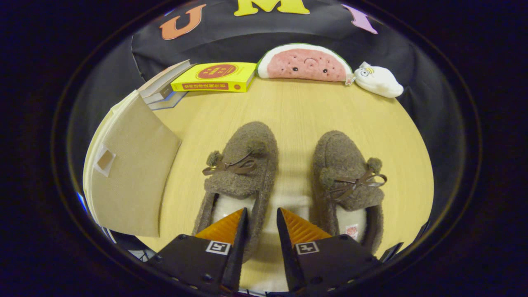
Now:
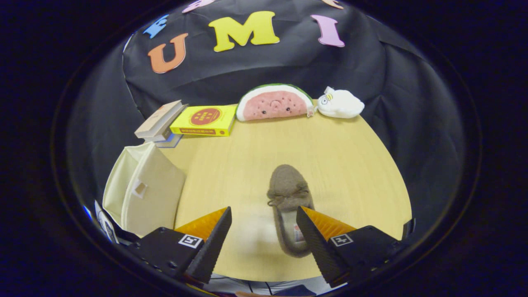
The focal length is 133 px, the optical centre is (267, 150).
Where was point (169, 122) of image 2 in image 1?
[171, 80]
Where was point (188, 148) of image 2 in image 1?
[189, 106]
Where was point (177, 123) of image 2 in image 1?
[180, 79]
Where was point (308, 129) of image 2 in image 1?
[347, 98]
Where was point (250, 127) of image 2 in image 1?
[274, 85]
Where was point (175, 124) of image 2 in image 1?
[177, 80]
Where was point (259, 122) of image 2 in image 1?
[286, 81]
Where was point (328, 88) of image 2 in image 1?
[365, 63]
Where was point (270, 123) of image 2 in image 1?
[300, 84]
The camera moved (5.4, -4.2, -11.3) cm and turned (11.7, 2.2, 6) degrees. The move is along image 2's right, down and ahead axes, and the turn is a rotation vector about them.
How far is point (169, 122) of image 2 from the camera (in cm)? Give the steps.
In image 1: (171, 80)
Lens distortion: too large to triangulate
Estimated depth ≈ 46.5 cm
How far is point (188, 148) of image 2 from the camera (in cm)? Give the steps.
In image 1: (189, 106)
Lens distortion: too large to triangulate
Estimated depth ≈ 43.4 cm
